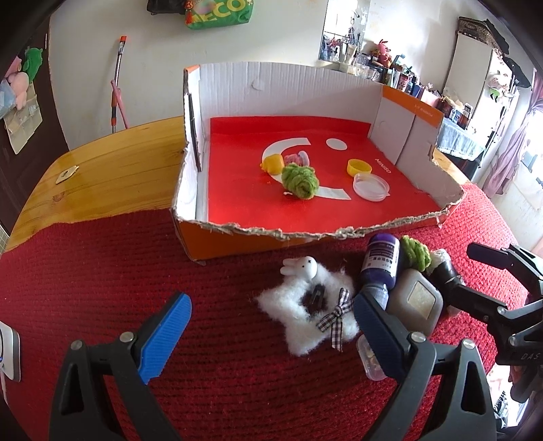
* **the white star near column 314, row 314 distance from viewpoint:** 11.5 cm
* **real distance the bottle near column 380, row 263 to the white star near column 314, row 314:** 5.6 cm
* **real distance pixel column 313, row 180 to pixel column 150, row 333:** 16.0 cm
* **pixel column 318, row 281 depth value:** 12.7 cm
* **pixel column 419, row 193 distance from lens:** 21.0 cm
* **the bottle near column 380, row 263 depth from viewpoint:** 12.6 cm
